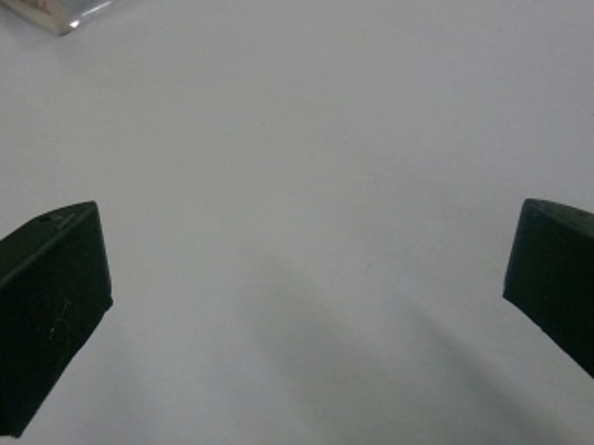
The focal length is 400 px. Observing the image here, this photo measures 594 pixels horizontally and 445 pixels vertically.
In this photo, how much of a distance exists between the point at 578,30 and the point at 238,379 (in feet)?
0.776

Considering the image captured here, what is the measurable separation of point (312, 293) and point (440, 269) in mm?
44

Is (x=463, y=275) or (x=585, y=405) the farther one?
(x=463, y=275)

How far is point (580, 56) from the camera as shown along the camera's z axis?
0.655ft

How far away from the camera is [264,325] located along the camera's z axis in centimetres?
13.7

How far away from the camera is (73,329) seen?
0.242 feet

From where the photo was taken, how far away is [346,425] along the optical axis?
0.374 feet

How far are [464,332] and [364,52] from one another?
0.174 meters

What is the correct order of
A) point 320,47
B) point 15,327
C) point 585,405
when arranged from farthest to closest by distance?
1. point 320,47
2. point 585,405
3. point 15,327

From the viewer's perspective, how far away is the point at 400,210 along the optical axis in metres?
0.159

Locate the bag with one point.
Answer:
(60, 15)

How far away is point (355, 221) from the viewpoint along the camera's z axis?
0.159 metres

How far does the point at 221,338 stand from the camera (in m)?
0.137

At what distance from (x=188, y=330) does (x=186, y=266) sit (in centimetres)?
2.8

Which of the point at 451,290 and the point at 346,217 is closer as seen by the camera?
the point at 451,290

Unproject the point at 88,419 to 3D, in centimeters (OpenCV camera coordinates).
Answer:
(-6.7, 6.4, 12.6)

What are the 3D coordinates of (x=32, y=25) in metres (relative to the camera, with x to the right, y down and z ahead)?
(-0.257, -0.192, 0.377)

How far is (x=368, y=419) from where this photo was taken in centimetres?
11.4
